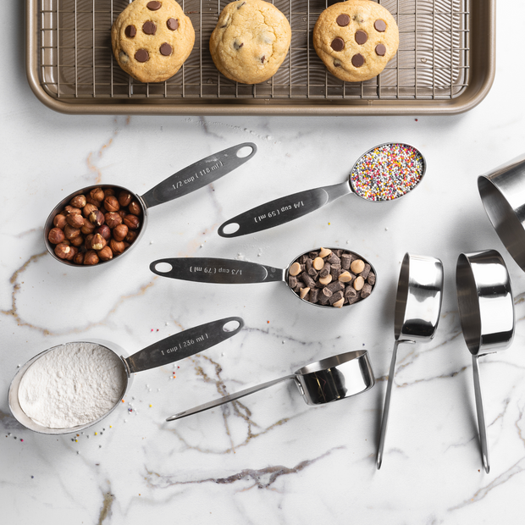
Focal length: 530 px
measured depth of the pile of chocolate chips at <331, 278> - 435 millimetres
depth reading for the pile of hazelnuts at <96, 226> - 423 millimetres
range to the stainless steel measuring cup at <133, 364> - 433 millimetres
